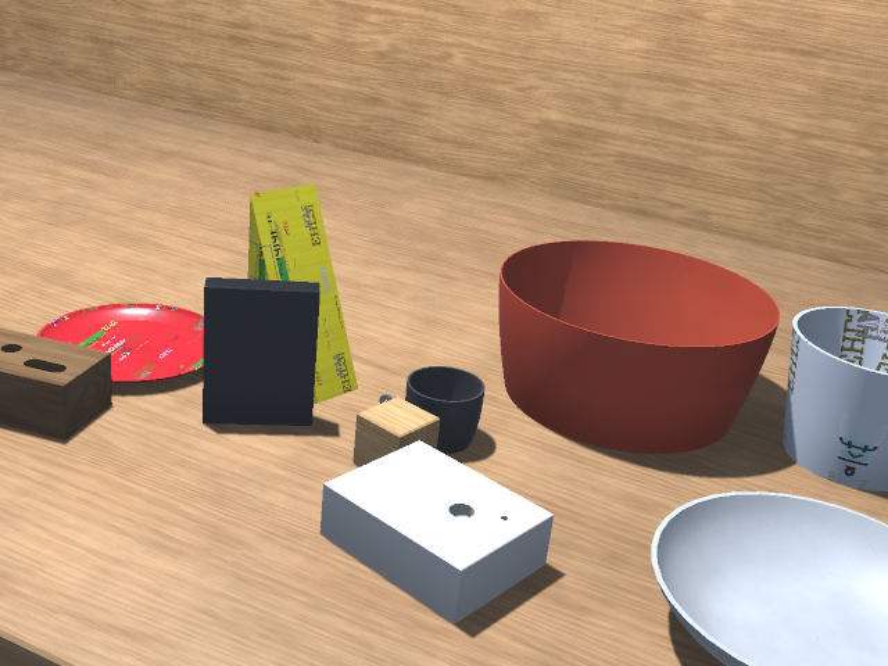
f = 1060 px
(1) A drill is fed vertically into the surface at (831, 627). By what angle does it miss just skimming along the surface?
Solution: 90°.
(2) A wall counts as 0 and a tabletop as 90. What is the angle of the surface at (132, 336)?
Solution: 90°.
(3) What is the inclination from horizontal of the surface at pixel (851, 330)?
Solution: 81°.
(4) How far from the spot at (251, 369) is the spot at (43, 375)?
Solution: 0.13 meters.
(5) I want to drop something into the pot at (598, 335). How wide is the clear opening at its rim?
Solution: 0.20 meters.
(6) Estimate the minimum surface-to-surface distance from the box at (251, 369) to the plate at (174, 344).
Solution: 0.04 meters.
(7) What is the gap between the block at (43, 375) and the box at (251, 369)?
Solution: 0.06 meters.
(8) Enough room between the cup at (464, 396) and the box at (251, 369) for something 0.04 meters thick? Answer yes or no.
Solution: Yes.
